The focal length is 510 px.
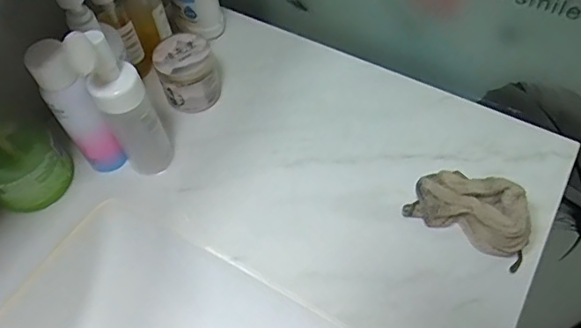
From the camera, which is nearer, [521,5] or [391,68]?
[521,5]

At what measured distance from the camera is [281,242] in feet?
1.644

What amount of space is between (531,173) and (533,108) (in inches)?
3.19

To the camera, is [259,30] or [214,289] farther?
[259,30]

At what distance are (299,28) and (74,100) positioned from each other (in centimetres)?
30.9

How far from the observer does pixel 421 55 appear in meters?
0.593

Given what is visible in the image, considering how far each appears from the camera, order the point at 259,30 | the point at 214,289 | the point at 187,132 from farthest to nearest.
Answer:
the point at 259,30 > the point at 187,132 > the point at 214,289

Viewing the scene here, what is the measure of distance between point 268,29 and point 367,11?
14.4 centimetres

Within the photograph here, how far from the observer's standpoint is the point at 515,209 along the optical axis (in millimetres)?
466

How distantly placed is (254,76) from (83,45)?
0.828 feet

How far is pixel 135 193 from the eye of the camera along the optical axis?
532mm

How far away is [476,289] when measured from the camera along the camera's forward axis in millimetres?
469

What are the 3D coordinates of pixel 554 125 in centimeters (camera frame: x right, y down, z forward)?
(29.7, -4.3, 57.1)

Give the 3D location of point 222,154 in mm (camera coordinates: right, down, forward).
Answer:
(-75, -10, 560)

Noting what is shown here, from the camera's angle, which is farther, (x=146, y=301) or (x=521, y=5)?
(x=146, y=301)

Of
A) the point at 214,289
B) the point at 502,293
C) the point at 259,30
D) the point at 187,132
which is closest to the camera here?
the point at 502,293

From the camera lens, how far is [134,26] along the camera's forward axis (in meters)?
0.581

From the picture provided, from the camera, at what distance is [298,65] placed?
0.627 m

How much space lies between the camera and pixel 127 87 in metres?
0.465

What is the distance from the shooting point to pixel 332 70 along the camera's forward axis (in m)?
0.610

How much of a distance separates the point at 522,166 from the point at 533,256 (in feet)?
0.351

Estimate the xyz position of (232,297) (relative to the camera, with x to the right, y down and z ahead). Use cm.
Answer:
(-5.8, 13.3, 50.7)

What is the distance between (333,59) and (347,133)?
106 mm
